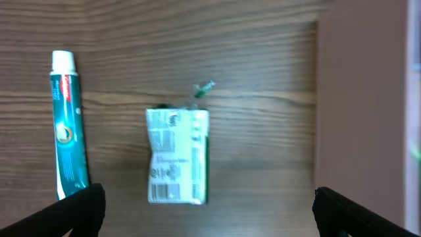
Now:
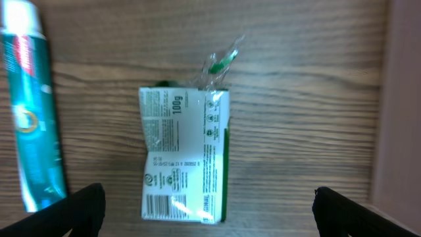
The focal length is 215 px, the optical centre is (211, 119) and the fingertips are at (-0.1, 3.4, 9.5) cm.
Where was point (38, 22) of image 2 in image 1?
[73, 64]
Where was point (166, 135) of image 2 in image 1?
[165, 141]
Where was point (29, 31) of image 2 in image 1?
[68, 72]
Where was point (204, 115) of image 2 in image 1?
[191, 127]
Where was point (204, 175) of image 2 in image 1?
[192, 169]
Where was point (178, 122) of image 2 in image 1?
[174, 132]
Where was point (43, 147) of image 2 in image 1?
[74, 153]
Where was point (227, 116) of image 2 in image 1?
[207, 128]
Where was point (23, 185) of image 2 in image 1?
[58, 182]
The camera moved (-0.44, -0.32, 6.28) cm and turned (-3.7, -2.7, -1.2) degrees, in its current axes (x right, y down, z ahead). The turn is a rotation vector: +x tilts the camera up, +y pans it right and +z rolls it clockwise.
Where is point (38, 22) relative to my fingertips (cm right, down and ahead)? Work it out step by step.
Same point in image 1: (73, 64)
Lens distortion: small
Corrected for the turn = (73, 64) rotated by (3.7, 2.7, 1.2) degrees = (86, 48)
Disparity in x = 86 − 38 = 48 px
Pixels from centre = 86 − 211 = -125 px
Depth = (focal length × move right − pixels from centre × move ahead) ÷ disparity = (215 × (-0.44) − (-125) × 6.28) ÷ 48 = (-94.6 − (-785)) ÷ 48 = 690.4 ÷ 48 = 14.4 cm
Right of the camera ≈ -11.8 cm
Down from the camera ≈ -6.6 cm
Offset = (right, down, depth) − fingertips = (-11.8, -6.6, 14.4) − (-0.1, 3.4, 9.5) = (-11.7, -10.0, 4.9) cm
Would closing now pinch that exact spot? no
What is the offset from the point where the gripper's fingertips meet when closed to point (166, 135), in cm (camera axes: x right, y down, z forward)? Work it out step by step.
Same point in image 1: (165, 141)
Lens distortion: small
Corrected for the turn = (165, 141) rotated by (3.7, 2.7, 1.2) degrees = (175, 126)
Disparity in x = 175 − 166 = 9 px, too small to triangulate
Depth ≈ 13.0 cm
Right of the camera = (x − centre x) × depth ÷ focal length = (166 − 211) × 13.0 ÷ 215 = -2.7 cm
Down from the camera = (y − centre y) × depth ÷ focal length = (135 − 119) × 13.0 ÷ 215 = 1.0 cm
Offset = (right, down, depth) − fingertips = (-2.7, 1.0, 13.0) − (-0.1, 3.4, 9.5) = (-2.6, -2.4, 3.5) cm
Would closing now pinch that exact spot? no
